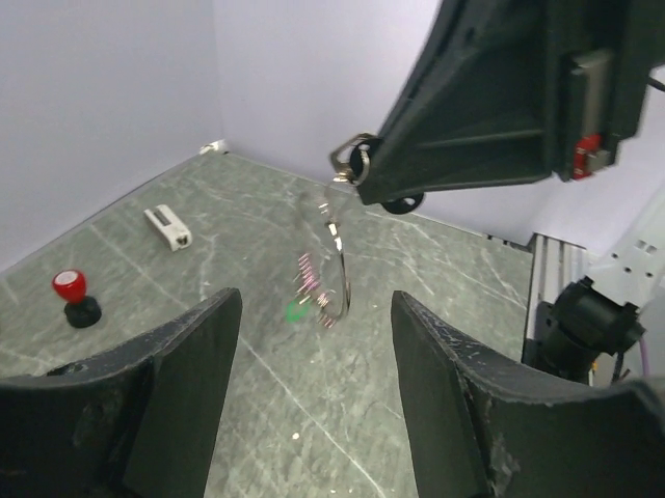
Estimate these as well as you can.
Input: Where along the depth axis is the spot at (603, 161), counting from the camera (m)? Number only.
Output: 0.146
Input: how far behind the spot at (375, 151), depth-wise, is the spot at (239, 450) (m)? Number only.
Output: 0.253
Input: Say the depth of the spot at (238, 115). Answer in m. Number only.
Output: 0.905
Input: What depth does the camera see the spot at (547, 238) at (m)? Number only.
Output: 0.767
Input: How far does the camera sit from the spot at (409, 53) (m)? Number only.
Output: 0.678
